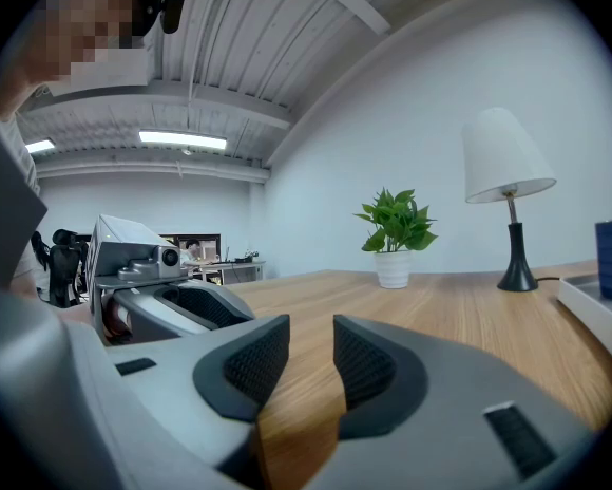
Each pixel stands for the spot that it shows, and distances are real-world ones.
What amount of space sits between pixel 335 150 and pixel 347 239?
916 millimetres

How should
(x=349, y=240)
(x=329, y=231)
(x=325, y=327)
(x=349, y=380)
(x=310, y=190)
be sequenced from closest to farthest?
(x=349, y=380) → (x=325, y=327) → (x=349, y=240) → (x=329, y=231) → (x=310, y=190)

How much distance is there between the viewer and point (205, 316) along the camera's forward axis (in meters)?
0.134

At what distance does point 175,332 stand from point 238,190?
141.72 inches

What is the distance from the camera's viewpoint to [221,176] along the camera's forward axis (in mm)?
2678

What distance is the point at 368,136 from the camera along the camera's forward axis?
1122 millimetres

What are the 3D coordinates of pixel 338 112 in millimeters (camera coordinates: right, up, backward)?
(340, 1398, -1356)

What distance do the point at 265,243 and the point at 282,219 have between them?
0.872 m

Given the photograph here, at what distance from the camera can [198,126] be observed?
1.936 meters

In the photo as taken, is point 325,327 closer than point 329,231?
Yes

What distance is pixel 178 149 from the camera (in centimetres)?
224.3

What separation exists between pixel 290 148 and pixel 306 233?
1395 mm

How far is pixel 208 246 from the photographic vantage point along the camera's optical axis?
2942 mm

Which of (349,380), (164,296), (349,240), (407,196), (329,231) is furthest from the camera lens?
(329,231)

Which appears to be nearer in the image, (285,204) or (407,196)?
(407,196)

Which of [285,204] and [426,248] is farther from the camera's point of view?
[285,204]

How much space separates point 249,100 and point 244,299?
240.7 cm

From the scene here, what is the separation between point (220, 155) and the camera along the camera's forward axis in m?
2.819

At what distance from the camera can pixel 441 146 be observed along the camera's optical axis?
70.3 cm

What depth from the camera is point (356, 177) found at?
4.199 feet

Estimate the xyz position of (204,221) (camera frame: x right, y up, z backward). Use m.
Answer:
(-2.013, 0.453, -2.813)

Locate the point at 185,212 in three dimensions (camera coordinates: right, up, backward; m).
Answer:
(-2.338, 0.599, -2.611)

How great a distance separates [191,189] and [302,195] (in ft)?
7.749
